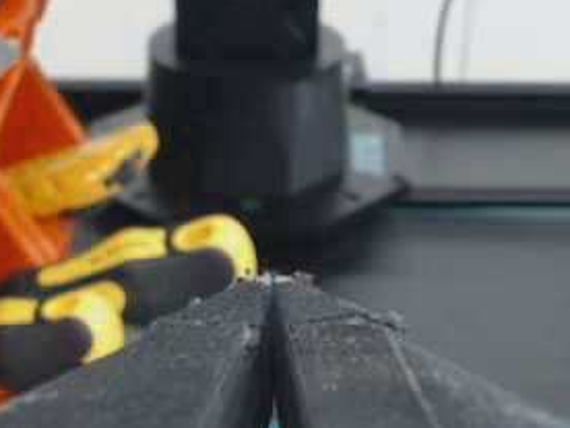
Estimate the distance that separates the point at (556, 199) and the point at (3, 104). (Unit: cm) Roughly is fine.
About 48 cm
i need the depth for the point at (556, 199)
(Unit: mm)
About 779 mm
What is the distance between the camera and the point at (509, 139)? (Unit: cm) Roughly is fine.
About 86 cm
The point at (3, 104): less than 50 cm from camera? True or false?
True
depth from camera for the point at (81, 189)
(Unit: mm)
About 464 mm
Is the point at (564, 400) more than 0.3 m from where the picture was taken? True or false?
True
